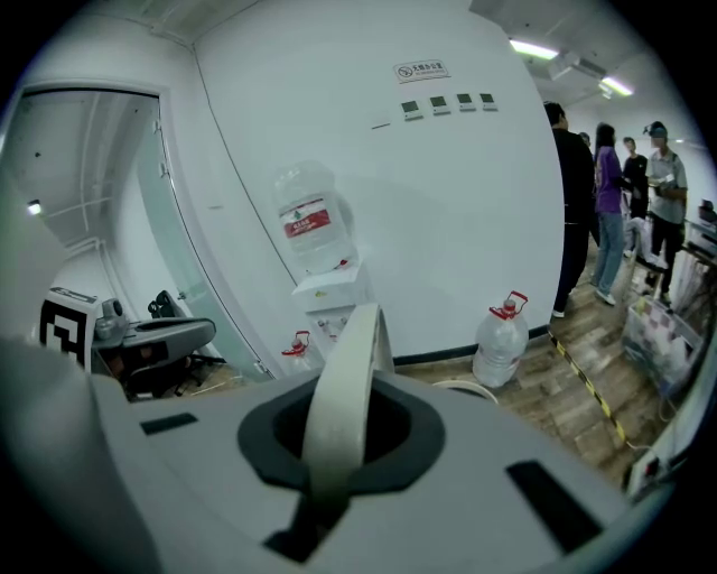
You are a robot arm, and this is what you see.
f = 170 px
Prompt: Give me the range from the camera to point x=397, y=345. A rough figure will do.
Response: 41 inches

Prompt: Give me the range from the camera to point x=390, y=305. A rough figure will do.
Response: 36 inches

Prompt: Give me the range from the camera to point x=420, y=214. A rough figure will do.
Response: 27 inches

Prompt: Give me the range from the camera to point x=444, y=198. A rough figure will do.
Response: 25 inches

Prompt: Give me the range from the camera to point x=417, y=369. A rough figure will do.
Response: 41 inches

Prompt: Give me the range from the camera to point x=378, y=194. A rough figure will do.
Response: 27 inches

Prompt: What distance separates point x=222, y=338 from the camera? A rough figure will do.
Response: 40 inches

